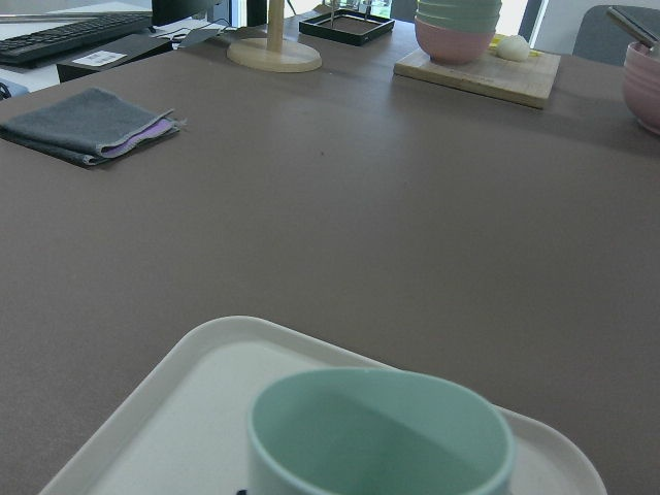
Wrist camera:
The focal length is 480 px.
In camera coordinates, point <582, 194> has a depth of 49 cm.
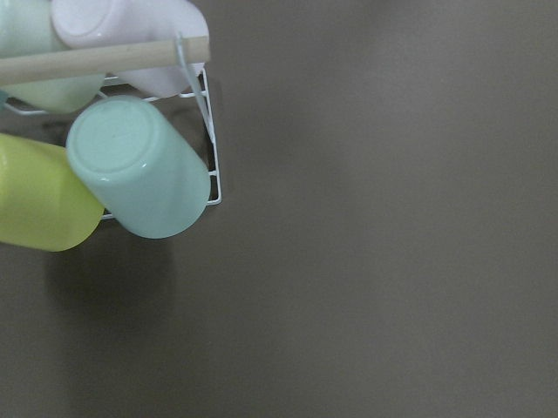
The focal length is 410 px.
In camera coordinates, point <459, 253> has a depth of 39 cm.
